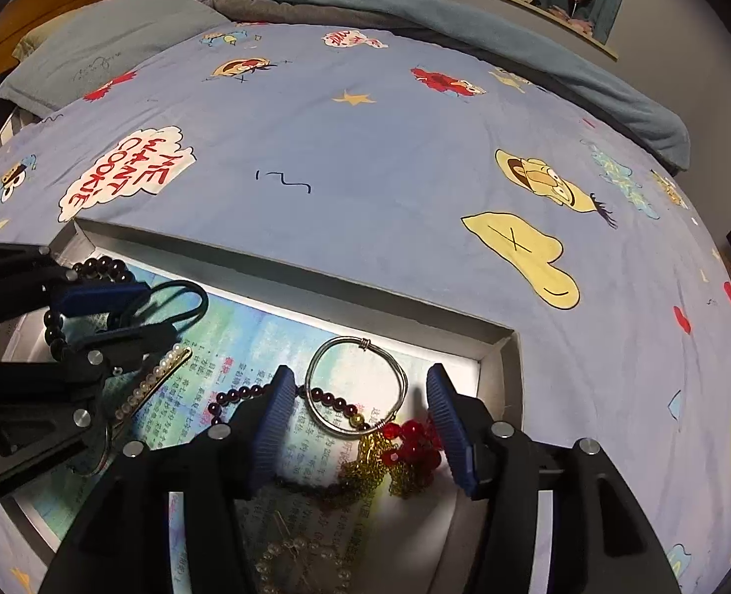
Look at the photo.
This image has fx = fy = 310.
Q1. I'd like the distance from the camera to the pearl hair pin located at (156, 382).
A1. approx. 12.3cm

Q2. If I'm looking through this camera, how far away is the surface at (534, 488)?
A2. approx. 5.1cm

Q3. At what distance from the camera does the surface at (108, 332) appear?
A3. approx. 9.5cm

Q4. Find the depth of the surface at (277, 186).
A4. approx. 20.5cm

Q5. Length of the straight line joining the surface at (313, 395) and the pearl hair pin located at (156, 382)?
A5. approx. 8.2cm

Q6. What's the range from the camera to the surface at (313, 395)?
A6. approx. 13.0cm

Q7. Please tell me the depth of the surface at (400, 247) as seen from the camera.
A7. approx. 18.3cm

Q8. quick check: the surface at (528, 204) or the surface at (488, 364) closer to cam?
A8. the surface at (488, 364)

